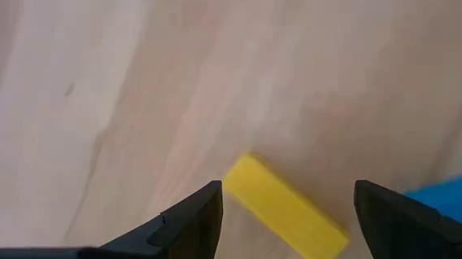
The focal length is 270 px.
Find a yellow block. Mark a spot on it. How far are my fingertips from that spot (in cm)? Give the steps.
Where the fingertips would meet: at (286, 195), depth: about 11.0 cm
Yellow block: at (284, 210), depth: about 14.1 cm
Forward = object depth - fingertip depth = 14.1 - 11.0 = 3.1 cm
Right of the fingertips: about 0.2 cm
Down from the fingertips: about 1.4 cm
Distance = sqrt(forward^2 + right^2 + down^2) = sqrt(3.1^2 + 0.2^2 + 1.4^2) = 3.4 cm
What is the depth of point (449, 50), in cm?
13.7
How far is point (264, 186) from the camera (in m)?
0.143
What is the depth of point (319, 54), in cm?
14.9
